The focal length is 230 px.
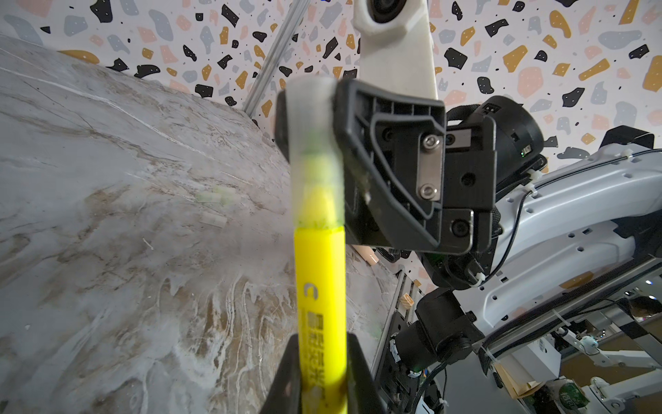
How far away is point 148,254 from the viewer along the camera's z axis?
26.3 cm

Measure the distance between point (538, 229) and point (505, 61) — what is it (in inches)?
20.15

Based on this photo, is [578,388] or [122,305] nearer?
[122,305]

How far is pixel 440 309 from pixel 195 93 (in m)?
0.780

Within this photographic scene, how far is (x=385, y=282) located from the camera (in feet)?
1.945

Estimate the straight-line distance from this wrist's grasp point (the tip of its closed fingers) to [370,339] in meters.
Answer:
0.354

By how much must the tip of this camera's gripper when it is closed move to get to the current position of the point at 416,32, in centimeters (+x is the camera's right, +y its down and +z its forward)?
(4.8, -14.2, 2.9)

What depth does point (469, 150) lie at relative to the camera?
12.0 centimetres

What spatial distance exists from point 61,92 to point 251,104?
1.733 feet

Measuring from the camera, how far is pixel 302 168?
0.203 ft

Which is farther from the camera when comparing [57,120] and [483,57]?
[483,57]

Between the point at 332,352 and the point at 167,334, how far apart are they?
0.232 metres

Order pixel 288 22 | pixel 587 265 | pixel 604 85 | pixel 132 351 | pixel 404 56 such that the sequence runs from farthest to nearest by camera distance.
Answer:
pixel 288 22
pixel 604 85
pixel 587 265
pixel 132 351
pixel 404 56

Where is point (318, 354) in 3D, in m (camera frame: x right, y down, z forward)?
(-0.003, 0.036, 0.066)

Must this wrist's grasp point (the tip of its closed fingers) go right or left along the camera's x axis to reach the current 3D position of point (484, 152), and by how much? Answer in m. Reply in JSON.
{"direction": "right", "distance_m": 0.078}

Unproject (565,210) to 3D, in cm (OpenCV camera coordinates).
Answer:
(23.5, -0.6, 23.0)

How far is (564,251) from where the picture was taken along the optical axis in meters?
0.294

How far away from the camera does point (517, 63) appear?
0.538 m

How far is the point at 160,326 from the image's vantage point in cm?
22.5

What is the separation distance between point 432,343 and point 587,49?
0.650 meters

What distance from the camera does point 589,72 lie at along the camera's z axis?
1.624ft

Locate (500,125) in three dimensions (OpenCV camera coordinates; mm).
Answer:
(127, -63, 171)

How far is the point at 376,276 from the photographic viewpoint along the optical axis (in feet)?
1.919

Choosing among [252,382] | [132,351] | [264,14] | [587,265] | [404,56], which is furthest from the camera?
[264,14]

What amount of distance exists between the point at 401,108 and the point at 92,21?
64.6cm

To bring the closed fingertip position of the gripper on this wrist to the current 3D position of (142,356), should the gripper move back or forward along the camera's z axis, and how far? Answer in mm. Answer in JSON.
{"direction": "forward", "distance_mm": 107}

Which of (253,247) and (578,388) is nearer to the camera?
(253,247)
